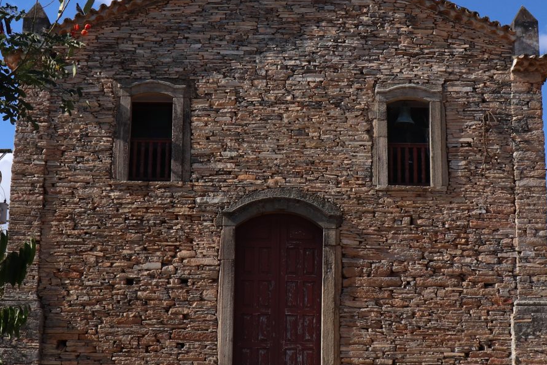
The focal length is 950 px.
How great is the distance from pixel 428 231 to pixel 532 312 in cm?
211

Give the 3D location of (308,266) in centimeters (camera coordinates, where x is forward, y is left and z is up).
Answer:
(1562, -59, -138)

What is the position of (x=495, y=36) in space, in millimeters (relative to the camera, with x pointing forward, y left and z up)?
(16390, -3873, 2558)

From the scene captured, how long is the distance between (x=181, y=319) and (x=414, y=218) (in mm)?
4151

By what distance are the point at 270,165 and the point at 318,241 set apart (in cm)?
149

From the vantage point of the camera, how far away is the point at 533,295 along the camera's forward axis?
15.3m

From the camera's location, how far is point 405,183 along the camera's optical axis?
15932 millimetres

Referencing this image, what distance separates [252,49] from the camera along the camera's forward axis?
16.3 metres

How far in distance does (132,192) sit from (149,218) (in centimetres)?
52

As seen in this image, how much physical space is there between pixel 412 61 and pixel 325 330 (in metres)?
4.87

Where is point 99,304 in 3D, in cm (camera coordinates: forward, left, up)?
(1521, 278, -194)

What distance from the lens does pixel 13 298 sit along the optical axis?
590 inches

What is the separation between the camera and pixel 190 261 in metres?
15.4

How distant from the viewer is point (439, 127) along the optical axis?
628 inches

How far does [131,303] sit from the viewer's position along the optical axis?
1522cm

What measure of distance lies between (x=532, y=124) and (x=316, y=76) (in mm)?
3788

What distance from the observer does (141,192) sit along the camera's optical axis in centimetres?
1566

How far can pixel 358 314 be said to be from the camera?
15261 millimetres
